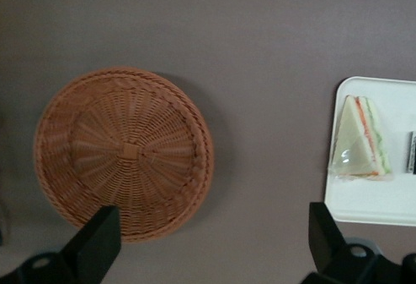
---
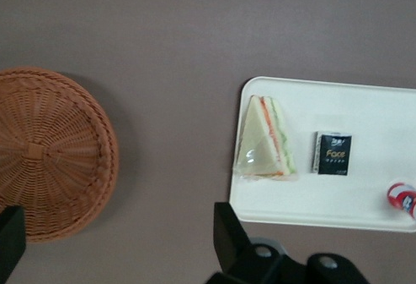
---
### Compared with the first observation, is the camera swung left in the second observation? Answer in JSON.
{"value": "no"}

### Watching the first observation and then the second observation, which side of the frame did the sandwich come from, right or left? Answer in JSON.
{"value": "right"}

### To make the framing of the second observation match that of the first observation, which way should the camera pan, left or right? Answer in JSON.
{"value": "left"}

